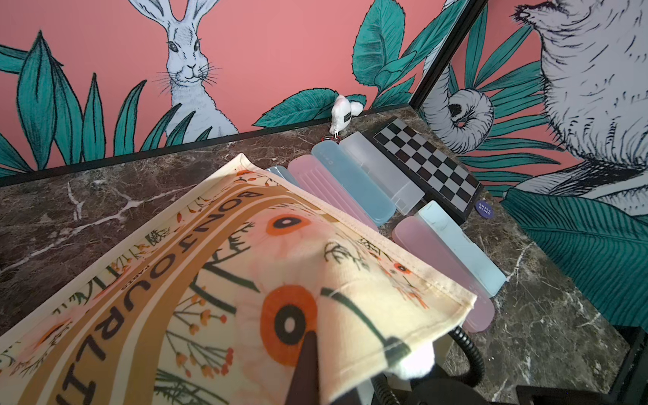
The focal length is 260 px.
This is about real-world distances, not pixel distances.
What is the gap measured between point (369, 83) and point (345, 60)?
124mm

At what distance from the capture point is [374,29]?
0.564 metres

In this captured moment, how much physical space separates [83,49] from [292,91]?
0.348m

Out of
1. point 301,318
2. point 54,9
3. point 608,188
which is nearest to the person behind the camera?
point 301,318

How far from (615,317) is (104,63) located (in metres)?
1.096

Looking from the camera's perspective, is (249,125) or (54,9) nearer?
(54,9)

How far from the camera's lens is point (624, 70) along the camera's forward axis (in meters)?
0.477

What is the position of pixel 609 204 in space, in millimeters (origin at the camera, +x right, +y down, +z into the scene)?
(602, 4, 546)

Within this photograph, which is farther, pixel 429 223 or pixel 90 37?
pixel 429 223

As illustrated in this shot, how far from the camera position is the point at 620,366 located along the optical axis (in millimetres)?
498

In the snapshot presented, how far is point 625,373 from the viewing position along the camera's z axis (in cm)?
49.1

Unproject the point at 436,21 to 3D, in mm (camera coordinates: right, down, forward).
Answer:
(284, -426, 640)

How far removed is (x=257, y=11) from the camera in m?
0.415

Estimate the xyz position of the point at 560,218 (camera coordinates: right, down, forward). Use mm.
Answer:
(571, 37, 624)

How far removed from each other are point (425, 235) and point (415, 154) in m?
0.204

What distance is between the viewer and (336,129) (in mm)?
617

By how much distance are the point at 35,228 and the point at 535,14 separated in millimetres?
983

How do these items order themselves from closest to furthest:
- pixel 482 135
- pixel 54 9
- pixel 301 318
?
pixel 301 318, pixel 54 9, pixel 482 135

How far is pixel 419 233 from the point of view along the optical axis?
1.694 ft

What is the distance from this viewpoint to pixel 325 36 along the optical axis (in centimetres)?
51.5

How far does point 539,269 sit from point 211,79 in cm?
77.5

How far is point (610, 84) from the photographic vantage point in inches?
19.51

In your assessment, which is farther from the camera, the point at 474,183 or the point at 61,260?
the point at 474,183
